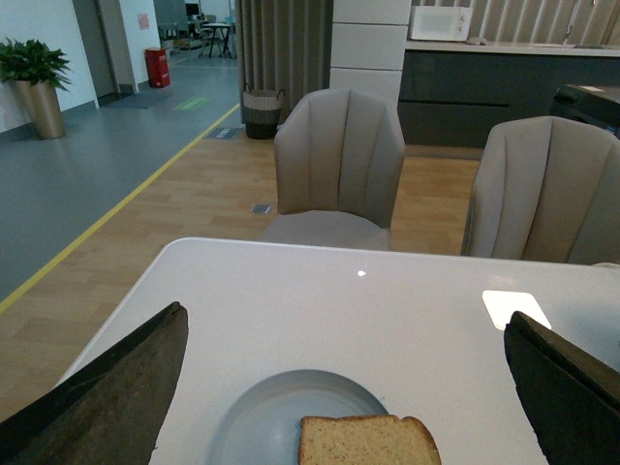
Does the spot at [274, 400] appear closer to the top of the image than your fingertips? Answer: No.
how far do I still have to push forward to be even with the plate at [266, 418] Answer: The plate at [266, 418] is 20.4cm ahead.
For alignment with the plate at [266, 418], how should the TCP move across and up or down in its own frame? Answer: You'd move 5.8cm to the left and 33.3cm down.
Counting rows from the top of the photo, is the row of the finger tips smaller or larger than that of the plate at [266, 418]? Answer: The row number is smaller for the finger tips.
